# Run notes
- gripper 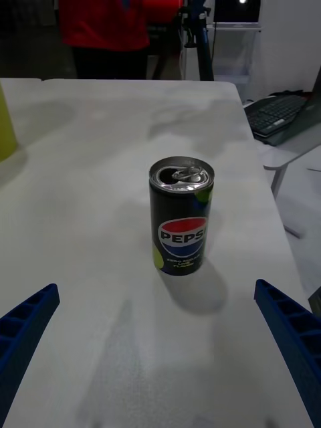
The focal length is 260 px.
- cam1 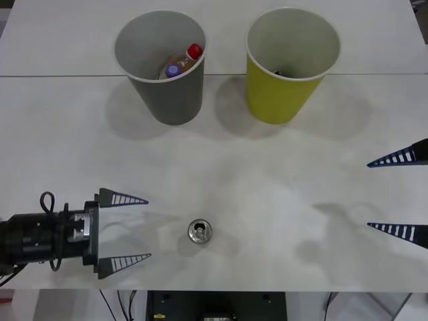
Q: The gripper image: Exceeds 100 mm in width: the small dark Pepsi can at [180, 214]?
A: nope
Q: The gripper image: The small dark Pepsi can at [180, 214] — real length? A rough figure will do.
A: 112 mm
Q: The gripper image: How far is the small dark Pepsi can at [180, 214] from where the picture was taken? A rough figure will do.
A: 204 mm
